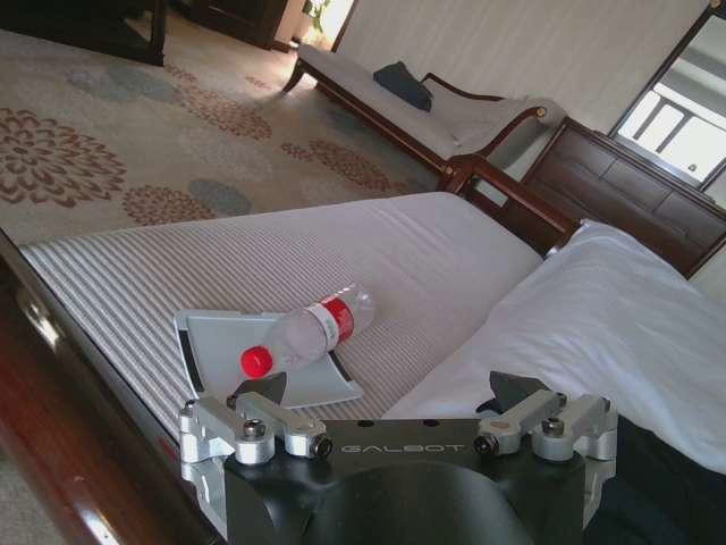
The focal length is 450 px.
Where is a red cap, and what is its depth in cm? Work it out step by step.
Location: (255, 360)
Opposite edges: (245, 372), (268, 350)
Span in the image = √((268 − 245)² + (372 − 350)²) = 32 px
Real span ≈ 3.2 cm
Distance = focal length × real span ÷ span in the image = 450 × 3.2 ÷ 32 = 45.0 cm
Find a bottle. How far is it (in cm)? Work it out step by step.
Location: (306, 334)
Opposite edges: (295, 310), (319, 358)
Span in the image = √((319 − 295)² + (358 − 310)²) = 54 px
Real span ≈ 6.2 cm
Distance = focal length × real span ÷ span in the image = 450 × 6.2 ÷ 54 = 51.7 cm
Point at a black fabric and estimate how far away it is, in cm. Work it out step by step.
Location: (394, 76)
Opposite edges: (384, 68), (431, 100)
Span in the image = √((431 − 384)² + (100 − 68)²) = 57 px
Real span ≈ 43.2 cm
Distance = focal length × real span ÷ span in the image = 450 × 43.2 ÷ 57 = 341.1 cm
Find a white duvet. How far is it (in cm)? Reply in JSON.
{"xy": [606, 323], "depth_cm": 66.5}
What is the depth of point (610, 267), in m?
1.050
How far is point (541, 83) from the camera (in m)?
3.215
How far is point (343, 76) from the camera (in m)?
3.193
